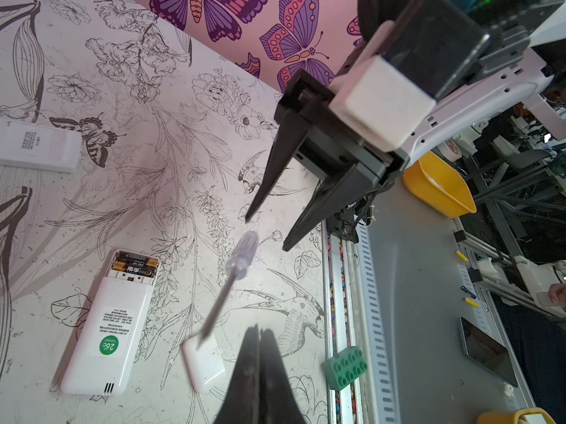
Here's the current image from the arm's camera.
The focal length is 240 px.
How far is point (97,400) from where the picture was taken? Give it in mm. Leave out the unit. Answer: 212
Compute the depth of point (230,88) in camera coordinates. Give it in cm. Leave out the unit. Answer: 52.2
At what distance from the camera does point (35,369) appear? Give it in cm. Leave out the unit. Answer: 19.6
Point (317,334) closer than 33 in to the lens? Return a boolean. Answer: true
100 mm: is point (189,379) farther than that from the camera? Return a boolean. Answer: true
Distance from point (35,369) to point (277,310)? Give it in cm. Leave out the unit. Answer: 26.6
